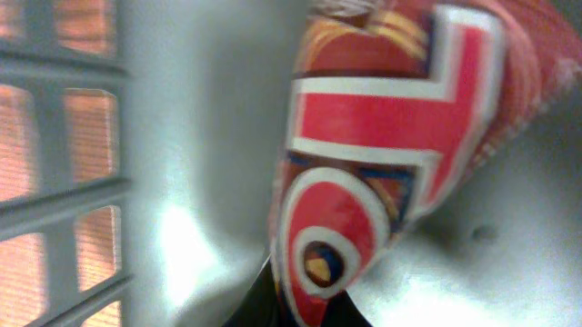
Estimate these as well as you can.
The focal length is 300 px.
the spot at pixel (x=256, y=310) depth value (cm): 6.1
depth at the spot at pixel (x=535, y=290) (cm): 9.6
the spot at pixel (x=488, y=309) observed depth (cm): 10.0
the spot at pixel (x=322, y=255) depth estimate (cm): 7.7
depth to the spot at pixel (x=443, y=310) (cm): 10.3
